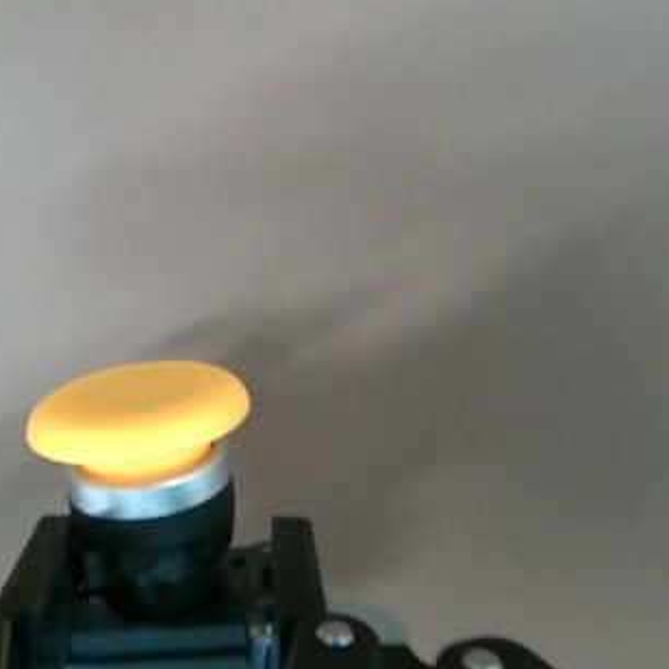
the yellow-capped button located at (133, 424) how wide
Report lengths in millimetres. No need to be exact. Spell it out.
Thirty-seven millimetres

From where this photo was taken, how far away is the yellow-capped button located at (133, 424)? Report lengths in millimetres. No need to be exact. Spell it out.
One hundred thirty-two millimetres

